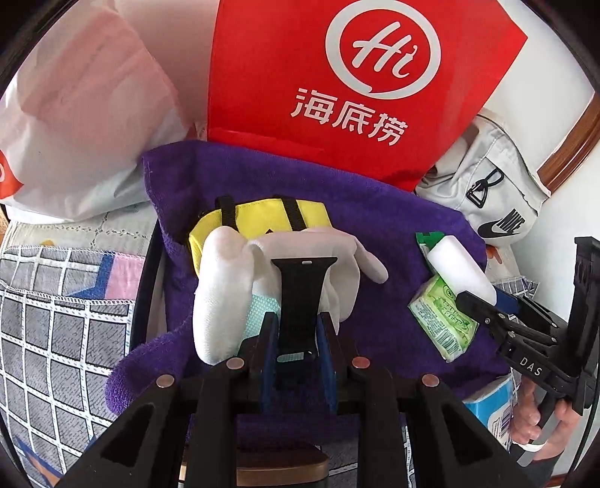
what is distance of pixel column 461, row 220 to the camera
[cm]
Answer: About 23.9 cm
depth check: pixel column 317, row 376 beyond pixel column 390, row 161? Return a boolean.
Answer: False
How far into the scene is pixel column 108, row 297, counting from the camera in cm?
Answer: About 12.5 cm
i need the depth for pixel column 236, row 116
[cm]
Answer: About 15.2 cm
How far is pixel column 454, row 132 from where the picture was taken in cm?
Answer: About 15.4 cm
